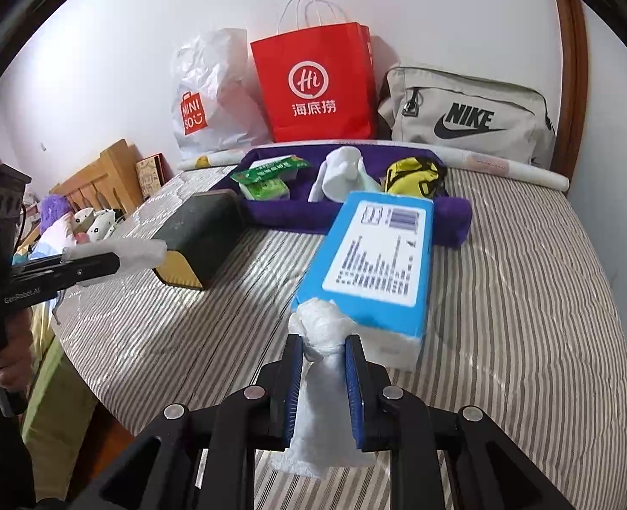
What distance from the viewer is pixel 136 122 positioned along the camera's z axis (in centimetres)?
76.0

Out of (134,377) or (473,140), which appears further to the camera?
(473,140)

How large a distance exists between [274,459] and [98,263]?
0.194m

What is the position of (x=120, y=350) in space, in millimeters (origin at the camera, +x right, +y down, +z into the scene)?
(-231, 107, 234)

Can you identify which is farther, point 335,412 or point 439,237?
point 439,237

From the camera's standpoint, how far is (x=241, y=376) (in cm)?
20.0

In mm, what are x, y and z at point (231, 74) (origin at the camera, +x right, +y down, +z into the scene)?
(-184, -405, 465)

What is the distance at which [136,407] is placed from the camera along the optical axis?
7.14 inches

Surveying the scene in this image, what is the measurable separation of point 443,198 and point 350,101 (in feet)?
1.081

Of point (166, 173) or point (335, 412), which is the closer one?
point (335, 412)

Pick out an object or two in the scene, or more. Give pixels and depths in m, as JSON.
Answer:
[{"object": "crumpled white tissue wad", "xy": [320, 326], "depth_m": 0.116}, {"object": "striped grey-and-white bed quilt", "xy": [531, 305], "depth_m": 0.194}]

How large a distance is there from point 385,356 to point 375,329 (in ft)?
0.113

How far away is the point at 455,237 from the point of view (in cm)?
25.7

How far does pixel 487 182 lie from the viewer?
1.207ft

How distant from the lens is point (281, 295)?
0.852 feet

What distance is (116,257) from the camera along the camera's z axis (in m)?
0.177

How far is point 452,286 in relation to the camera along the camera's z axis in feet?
0.758

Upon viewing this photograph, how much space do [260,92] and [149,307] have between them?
0.541m
